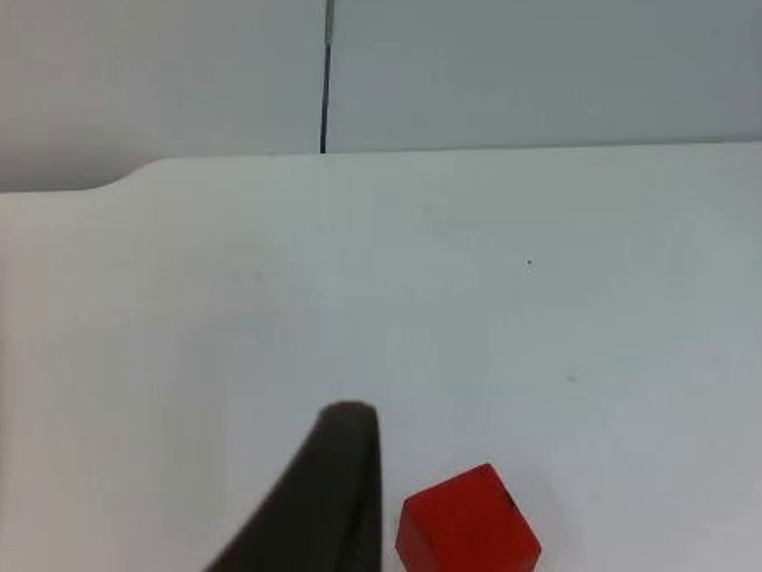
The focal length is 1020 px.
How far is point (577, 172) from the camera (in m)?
0.76
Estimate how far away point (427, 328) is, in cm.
63.7
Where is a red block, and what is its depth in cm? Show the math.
Pixel: (469, 523)
Edges: (400, 518), (525, 518)
Size in the image = 525 - 400 = 125 px
Actual size ≈ 6.0 cm
Distance from the camera = focal length * actual size / size in the image = 1020 * 6.0 / 125 = 49.0 cm
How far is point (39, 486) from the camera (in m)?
0.53
